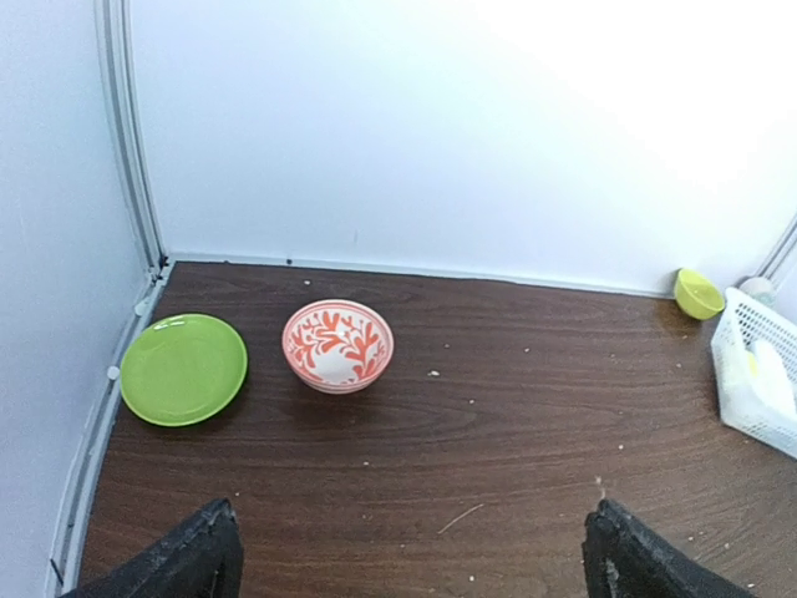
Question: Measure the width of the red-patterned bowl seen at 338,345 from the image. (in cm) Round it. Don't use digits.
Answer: Twelve centimetres.

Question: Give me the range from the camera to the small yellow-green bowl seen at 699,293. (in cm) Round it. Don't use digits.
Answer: Sixty-eight centimetres.

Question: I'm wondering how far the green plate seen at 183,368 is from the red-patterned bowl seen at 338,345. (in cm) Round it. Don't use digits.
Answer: Eighteen centimetres.

